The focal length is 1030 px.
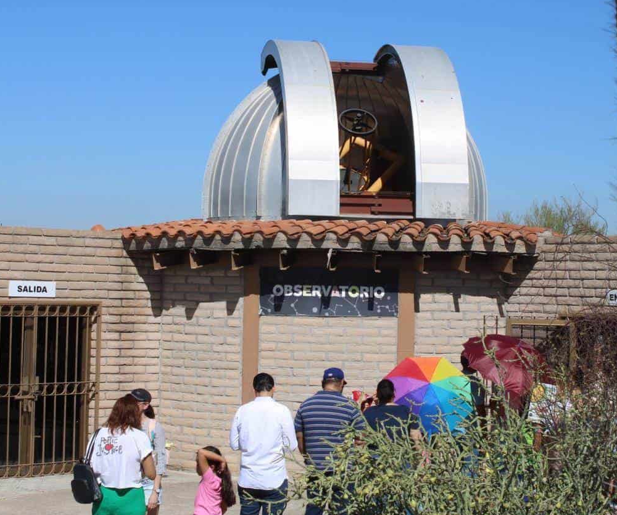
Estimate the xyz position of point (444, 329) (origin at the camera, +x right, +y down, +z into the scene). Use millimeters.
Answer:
(1708, 898, 12906)

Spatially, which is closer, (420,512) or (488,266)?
(420,512)

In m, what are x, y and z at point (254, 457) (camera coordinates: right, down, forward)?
(-0.40, 1.50, 7.74)

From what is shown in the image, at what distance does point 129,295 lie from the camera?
13.6 metres

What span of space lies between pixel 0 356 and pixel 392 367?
4867mm

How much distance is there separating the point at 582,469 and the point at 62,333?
8877 millimetres

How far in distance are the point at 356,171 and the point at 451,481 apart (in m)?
9.61

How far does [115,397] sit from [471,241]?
16.7ft

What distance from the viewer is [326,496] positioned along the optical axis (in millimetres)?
6064

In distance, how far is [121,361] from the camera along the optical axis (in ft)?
44.4

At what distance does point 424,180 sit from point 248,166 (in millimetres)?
2358

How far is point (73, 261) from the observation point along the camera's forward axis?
13.2 metres

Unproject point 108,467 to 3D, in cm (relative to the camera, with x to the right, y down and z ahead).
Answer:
(-138, 145, 715)

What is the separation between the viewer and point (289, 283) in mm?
12709

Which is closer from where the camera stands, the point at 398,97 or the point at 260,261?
the point at 260,261

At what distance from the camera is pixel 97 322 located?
44.0ft

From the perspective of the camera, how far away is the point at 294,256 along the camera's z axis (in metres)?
12.5

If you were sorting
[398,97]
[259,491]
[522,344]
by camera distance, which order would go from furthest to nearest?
1. [398,97]
2. [522,344]
3. [259,491]

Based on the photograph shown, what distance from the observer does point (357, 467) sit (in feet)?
19.5

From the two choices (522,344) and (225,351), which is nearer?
(522,344)

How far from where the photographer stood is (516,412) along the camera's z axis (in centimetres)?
624

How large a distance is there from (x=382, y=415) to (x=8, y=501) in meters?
5.75

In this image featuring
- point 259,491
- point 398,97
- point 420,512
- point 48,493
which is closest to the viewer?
point 420,512
